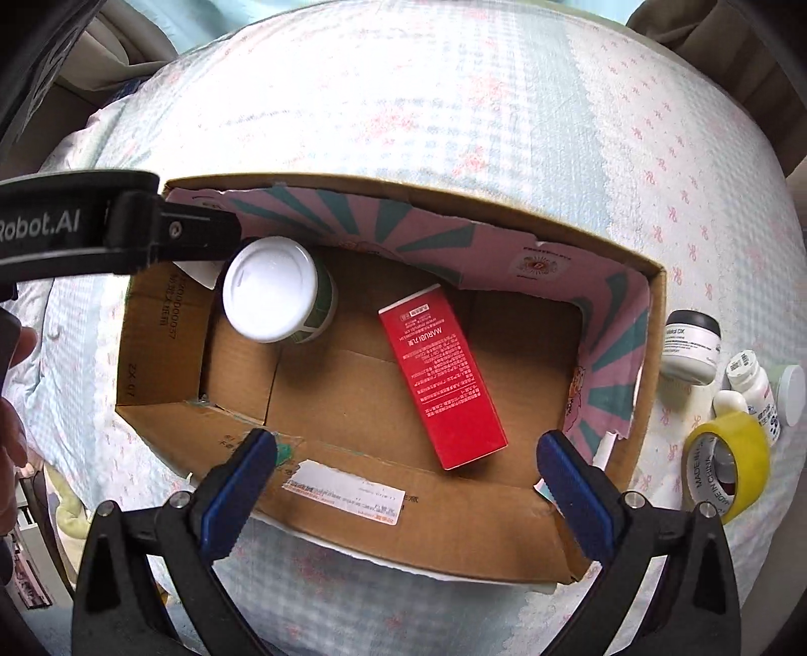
For the red carton, the width is 4 cm.
Of the red carton and the box located at (556, 365), nearest the camera position is the red carton.
The actual distance between the round white-lidded jar located at (278, 292) and the box located at (556, 365) is close to 19 cm.
At full length, the red carton measures close to 10 cm.
